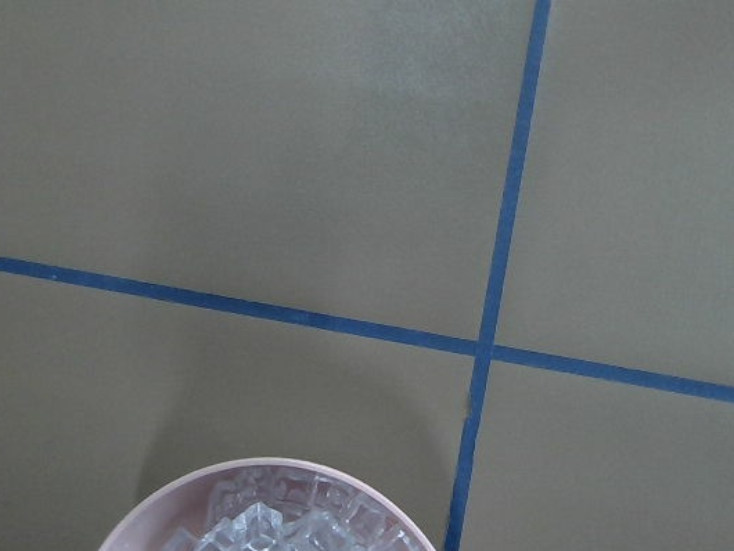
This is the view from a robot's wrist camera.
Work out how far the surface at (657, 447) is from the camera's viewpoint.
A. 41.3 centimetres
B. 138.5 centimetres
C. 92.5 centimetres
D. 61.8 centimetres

A

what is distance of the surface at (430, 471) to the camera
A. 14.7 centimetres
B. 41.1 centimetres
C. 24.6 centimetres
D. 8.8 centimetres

B

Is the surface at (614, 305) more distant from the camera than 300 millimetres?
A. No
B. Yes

B

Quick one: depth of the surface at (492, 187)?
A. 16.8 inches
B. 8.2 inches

A

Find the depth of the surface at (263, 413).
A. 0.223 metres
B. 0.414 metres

B

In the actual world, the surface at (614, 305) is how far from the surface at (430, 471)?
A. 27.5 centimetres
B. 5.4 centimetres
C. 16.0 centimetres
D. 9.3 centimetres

C

